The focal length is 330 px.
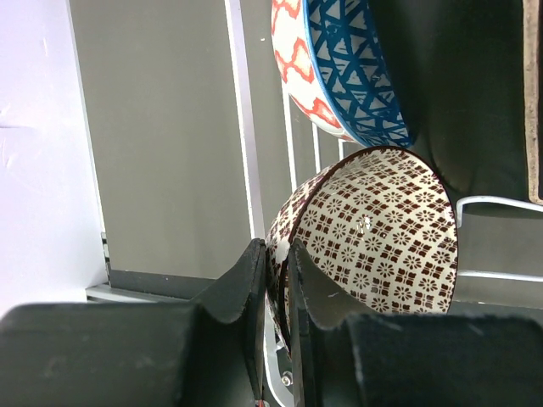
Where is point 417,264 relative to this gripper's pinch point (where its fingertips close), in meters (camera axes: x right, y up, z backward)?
(0.077, -0.014, -0.033)

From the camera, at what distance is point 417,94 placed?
22.1 centimetres

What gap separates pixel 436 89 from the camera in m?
0.21

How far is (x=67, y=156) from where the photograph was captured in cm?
53.4

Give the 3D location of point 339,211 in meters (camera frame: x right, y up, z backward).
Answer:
(0.034, -0.004, -0.175)

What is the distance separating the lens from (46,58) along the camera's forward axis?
515 millimetres

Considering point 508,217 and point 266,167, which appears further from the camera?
point 266,167

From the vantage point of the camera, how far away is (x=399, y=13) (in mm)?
220

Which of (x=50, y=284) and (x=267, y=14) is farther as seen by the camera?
(x=50, y=284)

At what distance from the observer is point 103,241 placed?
1.729ft

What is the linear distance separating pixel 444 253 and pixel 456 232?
0.041ft

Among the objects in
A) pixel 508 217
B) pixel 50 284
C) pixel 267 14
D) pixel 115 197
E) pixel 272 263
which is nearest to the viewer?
pixel 272 263

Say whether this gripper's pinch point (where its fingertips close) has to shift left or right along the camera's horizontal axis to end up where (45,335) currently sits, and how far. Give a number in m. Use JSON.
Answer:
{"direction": "left", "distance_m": 0.024}

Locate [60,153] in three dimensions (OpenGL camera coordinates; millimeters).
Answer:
(-345, 82, -526)

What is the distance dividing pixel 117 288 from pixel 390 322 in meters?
0.56

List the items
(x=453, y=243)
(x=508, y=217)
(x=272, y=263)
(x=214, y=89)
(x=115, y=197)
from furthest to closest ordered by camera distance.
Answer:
(x=115, y=197) > (x=214, y=89) > (x=508, y=217) > (x=453, y=243) > (x=272, y=263)

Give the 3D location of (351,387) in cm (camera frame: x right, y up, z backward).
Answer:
(0.9, -2.2, -3.9)

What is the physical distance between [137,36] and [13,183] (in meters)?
0.29

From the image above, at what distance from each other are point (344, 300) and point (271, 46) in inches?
10.43

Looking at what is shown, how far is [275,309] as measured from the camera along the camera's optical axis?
0.12 meters

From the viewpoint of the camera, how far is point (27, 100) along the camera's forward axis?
1.615 feet

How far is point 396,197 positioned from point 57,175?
1.770ft

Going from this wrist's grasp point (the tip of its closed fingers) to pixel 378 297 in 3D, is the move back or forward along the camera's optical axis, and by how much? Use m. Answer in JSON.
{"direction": "forward", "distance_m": 0.033}

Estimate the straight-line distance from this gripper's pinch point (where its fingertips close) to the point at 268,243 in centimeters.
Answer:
1.3

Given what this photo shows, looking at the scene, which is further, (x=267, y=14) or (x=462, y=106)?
(x=267, y=14)

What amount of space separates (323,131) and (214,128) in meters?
0.12

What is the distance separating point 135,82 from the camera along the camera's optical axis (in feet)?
1.32
